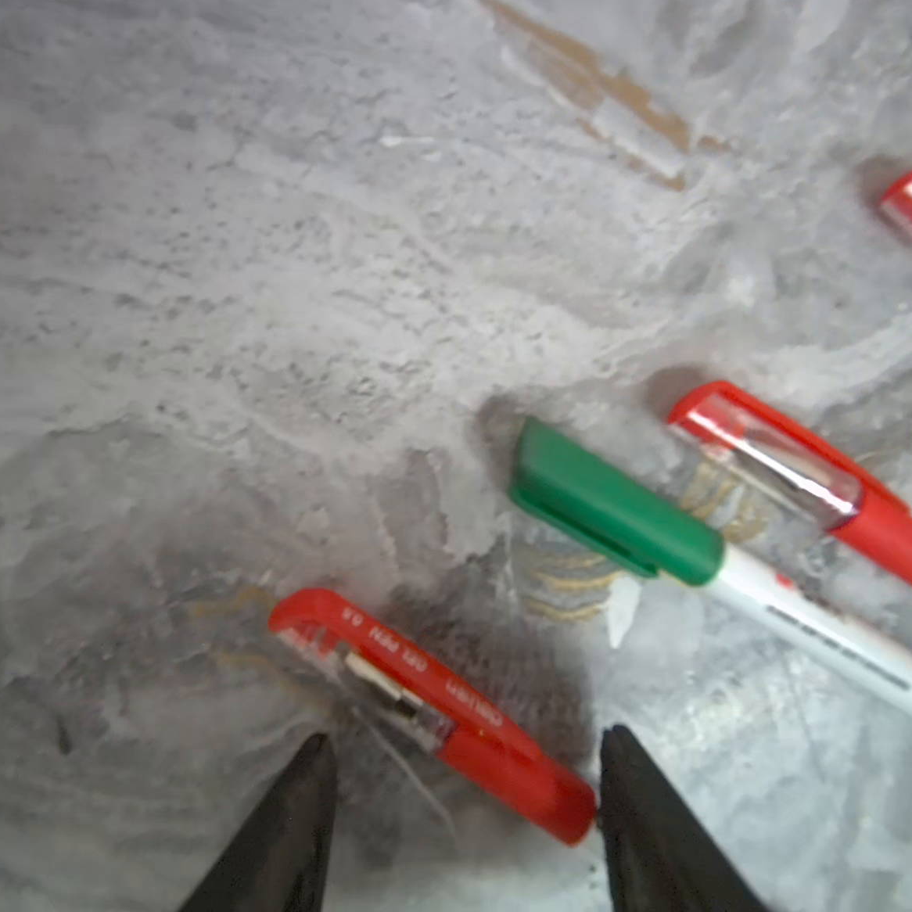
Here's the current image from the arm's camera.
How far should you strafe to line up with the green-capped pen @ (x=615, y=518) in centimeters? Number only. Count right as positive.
2.8
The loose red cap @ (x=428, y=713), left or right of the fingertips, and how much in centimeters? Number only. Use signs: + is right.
-0.6
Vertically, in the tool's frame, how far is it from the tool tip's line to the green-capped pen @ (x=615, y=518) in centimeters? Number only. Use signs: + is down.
-3.7
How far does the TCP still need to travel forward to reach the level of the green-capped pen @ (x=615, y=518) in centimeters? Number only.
1.7
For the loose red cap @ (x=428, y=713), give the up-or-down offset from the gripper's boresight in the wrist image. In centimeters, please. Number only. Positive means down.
-0.8
